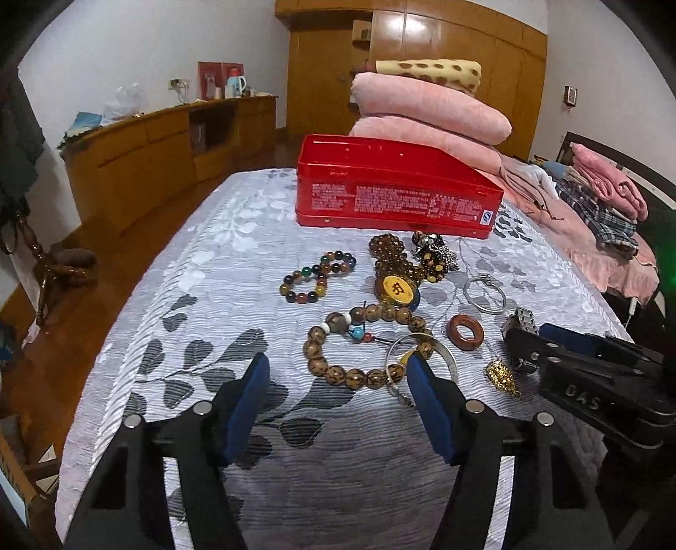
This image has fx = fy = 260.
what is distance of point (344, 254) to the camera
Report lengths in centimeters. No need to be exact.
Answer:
23 centimeters
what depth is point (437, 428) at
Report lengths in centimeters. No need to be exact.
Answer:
8 centimeters
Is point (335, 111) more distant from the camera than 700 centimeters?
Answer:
no
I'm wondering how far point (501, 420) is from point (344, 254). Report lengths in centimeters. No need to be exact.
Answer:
18 centimeters
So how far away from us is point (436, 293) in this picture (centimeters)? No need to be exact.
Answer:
21 centimeters
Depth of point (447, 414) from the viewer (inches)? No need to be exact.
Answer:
3 inches
